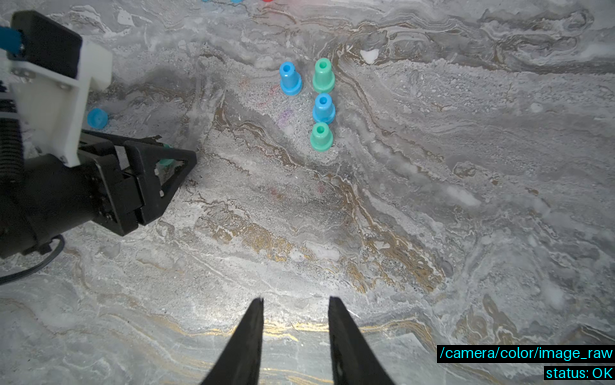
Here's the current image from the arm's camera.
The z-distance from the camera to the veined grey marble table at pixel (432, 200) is 23 cm.
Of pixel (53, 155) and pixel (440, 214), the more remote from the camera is pixel (440, 214).
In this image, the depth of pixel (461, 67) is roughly 24 cm.
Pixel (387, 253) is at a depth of 23 cm.
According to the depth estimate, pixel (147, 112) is 29 cm from the camera.
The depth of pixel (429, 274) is 22 cm.
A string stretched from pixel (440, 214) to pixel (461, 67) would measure 15 cm.
